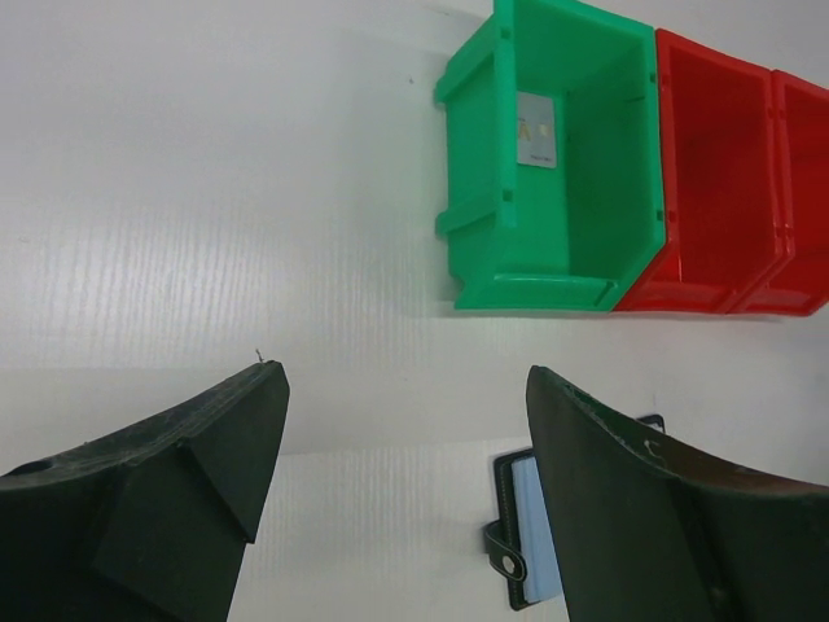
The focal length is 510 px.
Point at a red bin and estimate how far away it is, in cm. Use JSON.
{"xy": [723, 214], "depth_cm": 39.1}
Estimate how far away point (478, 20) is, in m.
0.353
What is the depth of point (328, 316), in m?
0.297
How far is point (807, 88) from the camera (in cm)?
38.5
